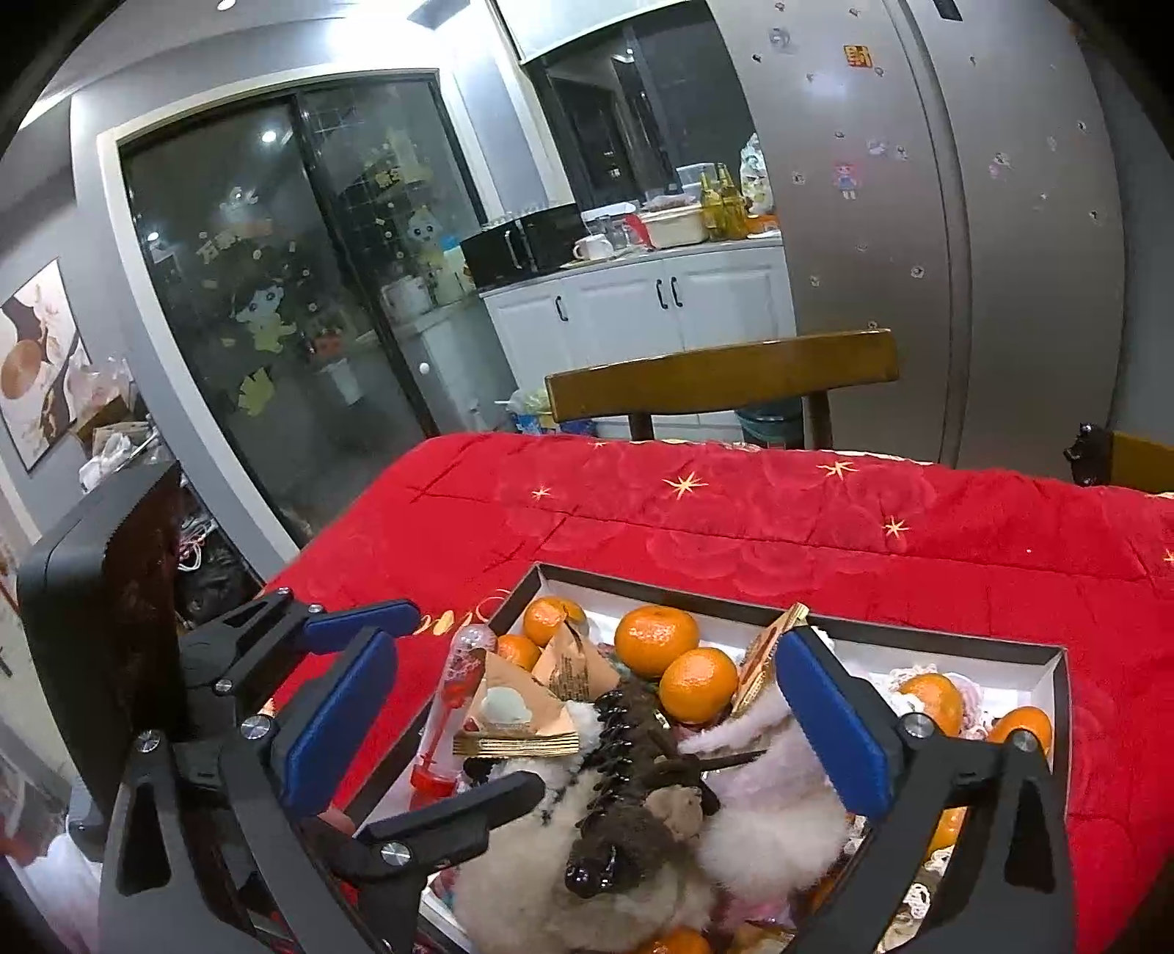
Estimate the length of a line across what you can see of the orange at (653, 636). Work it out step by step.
Physical size ≈ 4.0 cm
Endpoints: (622, 661), (684, 612)
Size in the image = √((684 − 622)² + (661 − 612)²) = 79 px
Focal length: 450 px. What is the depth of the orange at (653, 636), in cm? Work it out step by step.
Distance = focal length × physical size / size in the image = 450 × 4.0 / 79 = 22.8 cm
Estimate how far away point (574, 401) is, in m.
0.627
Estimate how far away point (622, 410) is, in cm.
64.4
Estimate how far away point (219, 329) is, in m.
1.073
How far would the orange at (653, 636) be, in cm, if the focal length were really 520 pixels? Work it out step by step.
Distance = focal length × physical size / size in the image = 520 × 4.0 / 79 = 26.3 cm
